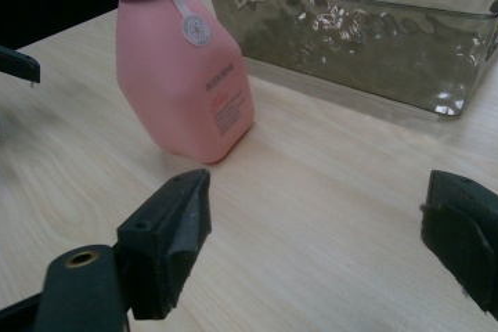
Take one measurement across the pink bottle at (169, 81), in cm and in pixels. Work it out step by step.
True span ≈ 8.2 cm
Edge pixels: (118, 81), (246, 81)
Apparent span = 246 − 118 = 128 px
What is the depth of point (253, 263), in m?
0.171
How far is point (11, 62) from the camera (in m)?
0.269
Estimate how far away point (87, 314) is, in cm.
4.8
